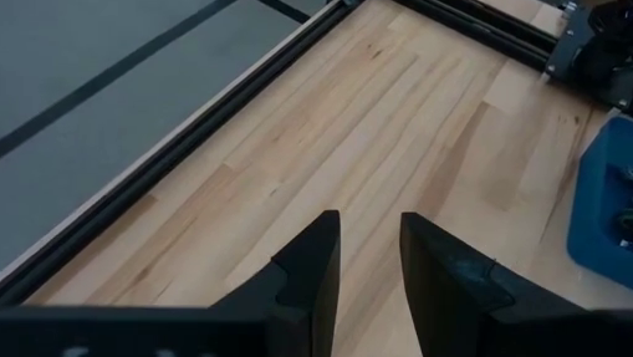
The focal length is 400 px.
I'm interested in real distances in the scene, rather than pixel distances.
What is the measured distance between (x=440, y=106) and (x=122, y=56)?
168.5cm

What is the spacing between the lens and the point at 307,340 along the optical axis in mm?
57

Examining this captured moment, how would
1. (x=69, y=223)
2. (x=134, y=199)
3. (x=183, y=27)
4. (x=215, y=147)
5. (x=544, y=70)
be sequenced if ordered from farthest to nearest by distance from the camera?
(x=183, y=27)
(x=544, y=70)
(x=215, y=147)
(x=134, y=199)
(x=69, y=223)

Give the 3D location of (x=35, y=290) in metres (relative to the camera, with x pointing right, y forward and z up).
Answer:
(-0.264, 0.396, -0.105)

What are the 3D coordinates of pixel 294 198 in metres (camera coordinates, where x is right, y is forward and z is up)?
(-0.025, 0.464, -0.022)

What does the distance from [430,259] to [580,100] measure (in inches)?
25.05

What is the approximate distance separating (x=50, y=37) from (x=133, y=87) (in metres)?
0.512

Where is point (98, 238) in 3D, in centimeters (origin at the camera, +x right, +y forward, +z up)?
(-22.3, 42.8, -6.1)

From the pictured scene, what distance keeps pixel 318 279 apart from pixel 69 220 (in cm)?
42.8

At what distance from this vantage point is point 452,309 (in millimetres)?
73

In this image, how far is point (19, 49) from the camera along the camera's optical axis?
5.862 ft

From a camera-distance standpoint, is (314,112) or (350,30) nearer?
(314,112)

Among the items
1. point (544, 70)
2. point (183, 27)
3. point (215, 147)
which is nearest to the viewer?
point (215, 147)

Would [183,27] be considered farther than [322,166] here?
Yes

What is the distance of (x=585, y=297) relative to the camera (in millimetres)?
418

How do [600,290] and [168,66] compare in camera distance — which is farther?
[168,66]

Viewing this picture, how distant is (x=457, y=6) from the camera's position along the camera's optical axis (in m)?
0.666

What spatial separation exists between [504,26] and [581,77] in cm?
15.1

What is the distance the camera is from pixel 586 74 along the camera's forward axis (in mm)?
557

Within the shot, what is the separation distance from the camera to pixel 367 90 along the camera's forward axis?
56.0cm

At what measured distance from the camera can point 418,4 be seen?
2.160 feet

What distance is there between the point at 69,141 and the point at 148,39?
623 millimetres

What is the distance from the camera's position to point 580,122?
1.817 ft
